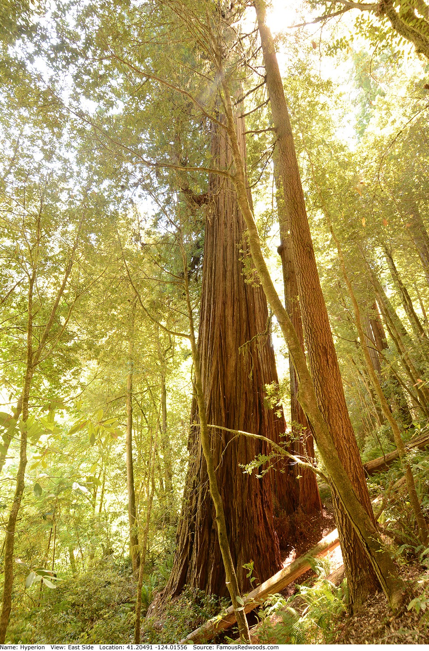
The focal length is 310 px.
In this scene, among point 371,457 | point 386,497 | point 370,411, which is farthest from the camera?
point 370,411

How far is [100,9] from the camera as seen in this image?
296 cm

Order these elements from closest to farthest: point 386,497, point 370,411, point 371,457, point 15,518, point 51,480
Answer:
point 15,518 → point 386,497 → point 51,480 → point 371,457 → point 370,411

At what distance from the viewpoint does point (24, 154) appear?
10.1 ft

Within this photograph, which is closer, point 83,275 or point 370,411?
point 83,275

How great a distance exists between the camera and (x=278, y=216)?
4750mm

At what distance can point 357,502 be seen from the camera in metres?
1.96

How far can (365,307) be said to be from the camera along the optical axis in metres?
6.81

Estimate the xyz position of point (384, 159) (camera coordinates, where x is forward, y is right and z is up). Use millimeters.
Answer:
(4957, 2732, 2665)

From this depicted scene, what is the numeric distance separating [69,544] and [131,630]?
12.8 feet

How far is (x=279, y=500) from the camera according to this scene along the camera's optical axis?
448 centimetres

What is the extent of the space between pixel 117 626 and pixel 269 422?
2.80m

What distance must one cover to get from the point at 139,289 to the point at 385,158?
4358 millimetres

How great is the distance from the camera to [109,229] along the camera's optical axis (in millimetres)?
3941

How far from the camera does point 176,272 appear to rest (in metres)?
6.05

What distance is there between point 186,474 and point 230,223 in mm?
4072

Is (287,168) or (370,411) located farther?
(370,411)

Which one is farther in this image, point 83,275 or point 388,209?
point 388,209

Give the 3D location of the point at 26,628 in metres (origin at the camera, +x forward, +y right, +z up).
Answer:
(3.04, -1.86, -2.99)

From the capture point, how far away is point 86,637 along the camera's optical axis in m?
3.12

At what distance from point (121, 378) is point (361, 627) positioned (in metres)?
4.90

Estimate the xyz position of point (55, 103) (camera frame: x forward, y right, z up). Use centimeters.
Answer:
(300, -155, 216)

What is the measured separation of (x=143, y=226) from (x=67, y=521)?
4475 mm
